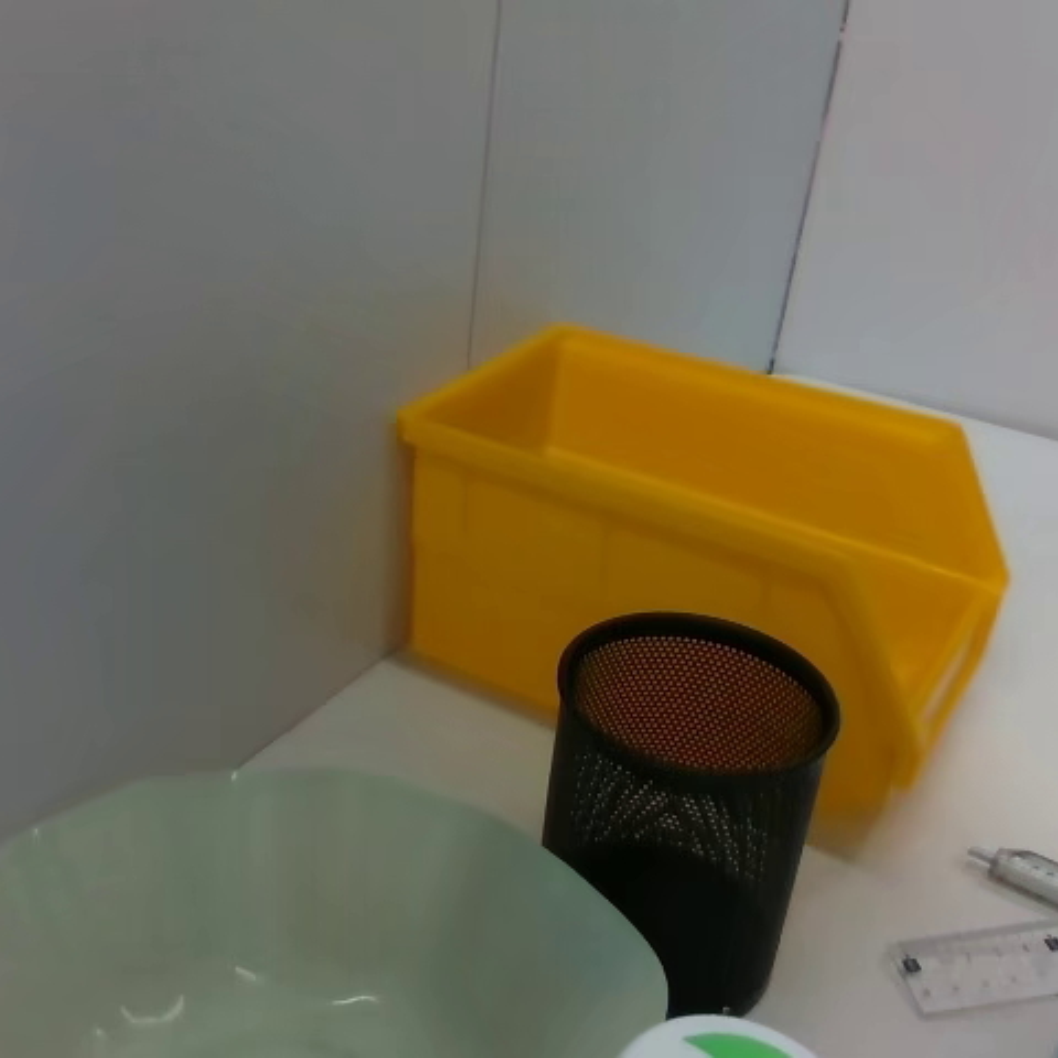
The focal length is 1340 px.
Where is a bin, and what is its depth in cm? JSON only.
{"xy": [706, 552], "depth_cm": 47.7}
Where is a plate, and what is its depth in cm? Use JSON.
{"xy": [243, 924], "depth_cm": 42.2}
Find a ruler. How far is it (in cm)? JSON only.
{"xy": [1003, 964], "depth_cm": 44.7}
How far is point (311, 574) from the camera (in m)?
0.518
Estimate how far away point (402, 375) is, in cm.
52.7
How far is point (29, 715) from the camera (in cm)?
41.0
